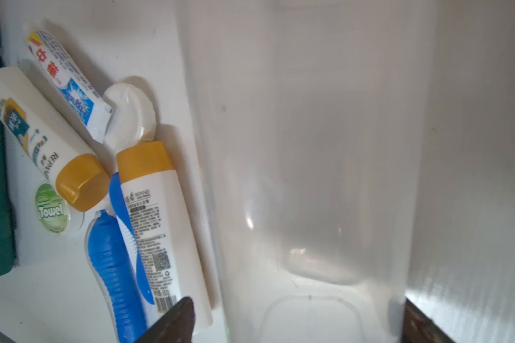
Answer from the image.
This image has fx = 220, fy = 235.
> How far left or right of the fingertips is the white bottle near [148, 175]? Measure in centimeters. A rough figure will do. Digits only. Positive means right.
-9
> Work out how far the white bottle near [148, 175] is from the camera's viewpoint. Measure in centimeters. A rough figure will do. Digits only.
14
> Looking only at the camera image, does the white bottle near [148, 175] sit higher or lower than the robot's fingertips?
higher
